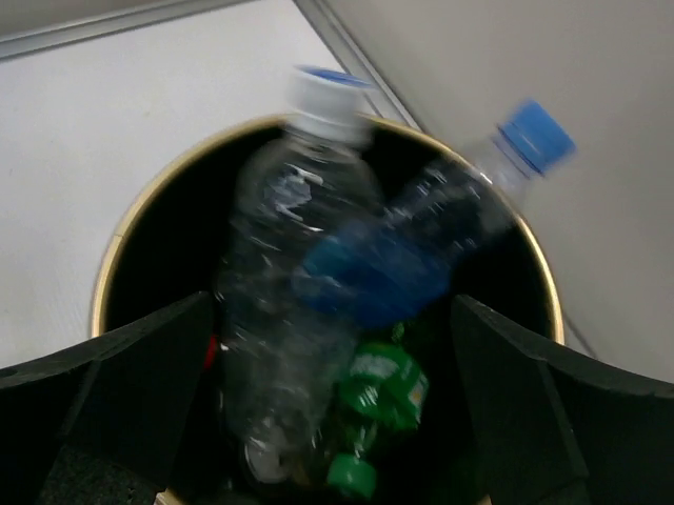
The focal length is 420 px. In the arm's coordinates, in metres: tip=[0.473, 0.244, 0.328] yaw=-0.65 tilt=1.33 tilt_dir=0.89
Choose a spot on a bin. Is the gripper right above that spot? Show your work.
Bin: at (166, 242)
Spot straight below the gripper: (305, 369)
Offset right in the picture ≈ -0.087 m
Offset up in the picture ≈ 0.060 m
Picture right, in the arm's axes = (cos(yaw), sin(yaw)) = (cos(-0.65), sin(-0.65)) = (0.796, -0.605)
Picture up, in the arm's axes = (-sin(yaw), cos(yaw)) = (0.605, 0.796)
Move = offset right × picture right + offset up × picture up = -0.087 × (0.796, -0.605) + 0.060 × (0.605, 0.796) = (-0.033, 0.100) m
Goal = tip + move = (0.473, 0.244) + (-0.033, 0.100) = (0.440, 0.344) m
Length of the move = √((-0.033)² + 0.100²) = 0.105 m
Lined up (within 0.02 m)? 0.105 ≥ 0.02, so no
